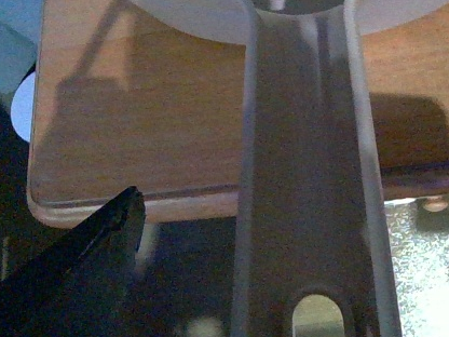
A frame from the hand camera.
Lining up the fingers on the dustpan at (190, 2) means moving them 4 cm to the left and 3 cm up.
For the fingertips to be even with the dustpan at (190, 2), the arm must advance 6 cm.
